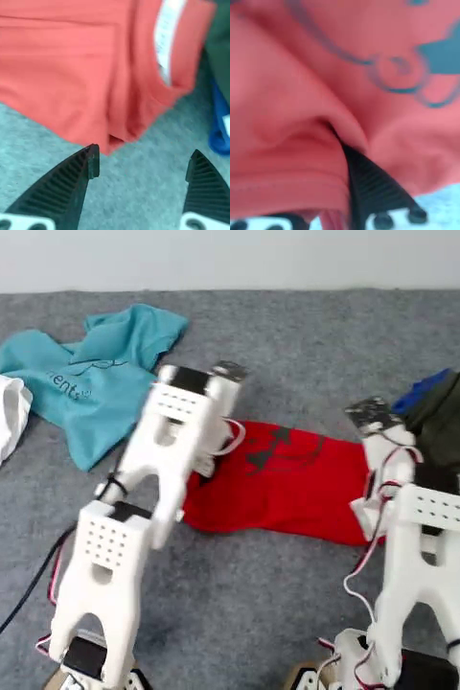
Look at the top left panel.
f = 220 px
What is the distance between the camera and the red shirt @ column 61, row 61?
Estimated at 15.5 centimeters.
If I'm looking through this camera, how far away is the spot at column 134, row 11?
14.9 centimeters, roughly.
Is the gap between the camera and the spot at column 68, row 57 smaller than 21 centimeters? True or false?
true
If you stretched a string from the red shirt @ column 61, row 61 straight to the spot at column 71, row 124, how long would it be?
Best guess: 4.6 centimeters.
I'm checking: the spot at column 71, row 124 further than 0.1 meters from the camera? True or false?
true
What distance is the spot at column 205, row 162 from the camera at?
Depth: 11.1 centimeters.
